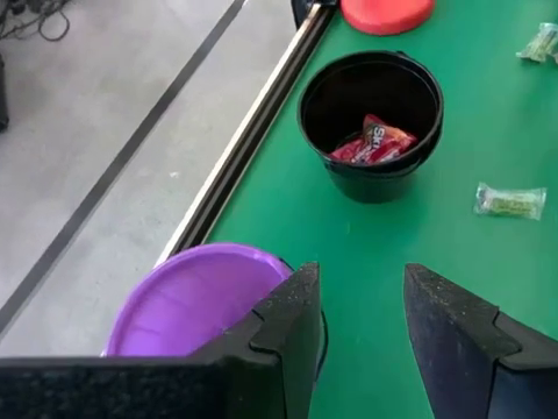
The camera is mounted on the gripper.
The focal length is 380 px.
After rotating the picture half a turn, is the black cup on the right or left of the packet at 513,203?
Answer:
right
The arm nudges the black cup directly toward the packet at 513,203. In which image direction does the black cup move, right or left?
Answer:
right
